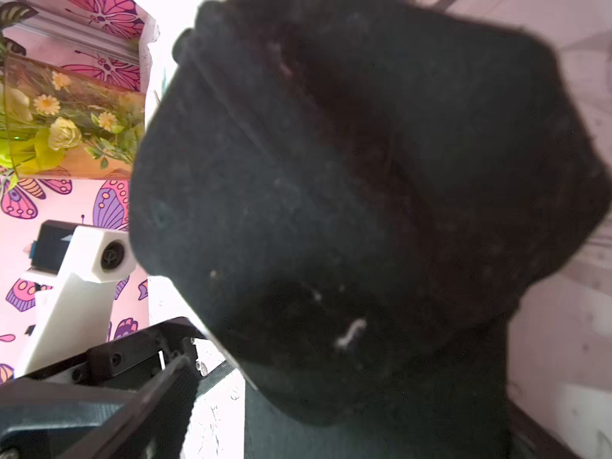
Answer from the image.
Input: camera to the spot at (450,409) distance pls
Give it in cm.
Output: 8.2cm
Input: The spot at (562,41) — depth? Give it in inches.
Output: 2.7in
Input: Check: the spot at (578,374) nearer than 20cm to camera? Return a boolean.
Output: true
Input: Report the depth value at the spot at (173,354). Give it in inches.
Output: 8.6in
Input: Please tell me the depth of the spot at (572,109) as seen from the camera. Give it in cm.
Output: 6.7cm
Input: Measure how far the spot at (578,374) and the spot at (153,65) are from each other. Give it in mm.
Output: 541mm
